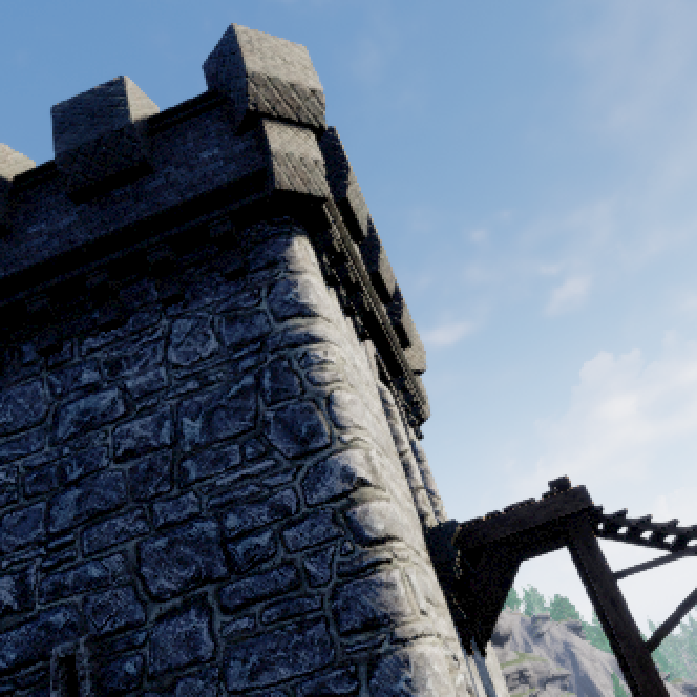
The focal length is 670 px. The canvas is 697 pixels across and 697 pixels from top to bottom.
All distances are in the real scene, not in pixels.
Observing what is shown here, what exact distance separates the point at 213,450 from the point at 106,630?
2.39 meters

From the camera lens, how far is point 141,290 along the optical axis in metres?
10.0

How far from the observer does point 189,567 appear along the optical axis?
8.01m

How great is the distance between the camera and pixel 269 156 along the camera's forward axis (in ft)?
31.6

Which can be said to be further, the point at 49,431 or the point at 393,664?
the point at 49,431

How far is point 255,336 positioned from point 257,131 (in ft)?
10.6

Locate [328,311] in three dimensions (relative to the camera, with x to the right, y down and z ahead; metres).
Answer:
(-0.28, -0.53, 9.42)

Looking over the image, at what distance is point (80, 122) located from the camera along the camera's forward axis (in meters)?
10.5

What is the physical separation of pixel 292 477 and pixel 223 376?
69.7 inches

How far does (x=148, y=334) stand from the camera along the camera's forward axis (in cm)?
964

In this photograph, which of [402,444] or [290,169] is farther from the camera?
[402,444]

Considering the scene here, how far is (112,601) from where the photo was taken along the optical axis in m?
8.09

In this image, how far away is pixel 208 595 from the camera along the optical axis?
25.6 feet

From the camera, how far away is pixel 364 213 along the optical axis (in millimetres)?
13074

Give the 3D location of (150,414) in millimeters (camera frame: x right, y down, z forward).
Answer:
(-2669, 878, 9053)

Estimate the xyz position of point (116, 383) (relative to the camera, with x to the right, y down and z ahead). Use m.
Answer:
(-3.25, 0.47, 9.42)

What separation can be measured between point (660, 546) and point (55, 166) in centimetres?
1241

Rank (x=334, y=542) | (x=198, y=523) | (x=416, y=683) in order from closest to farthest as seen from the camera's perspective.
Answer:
(x=416, y=683)
(x=334, y=542)
(x=198, y=523)

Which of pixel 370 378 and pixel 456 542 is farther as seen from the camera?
pixel 370 378

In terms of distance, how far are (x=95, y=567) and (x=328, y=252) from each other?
5512 mm

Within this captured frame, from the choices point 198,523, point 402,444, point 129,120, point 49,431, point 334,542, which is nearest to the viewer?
point 334,542

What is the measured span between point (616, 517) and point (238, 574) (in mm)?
6656

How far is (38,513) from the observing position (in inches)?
349
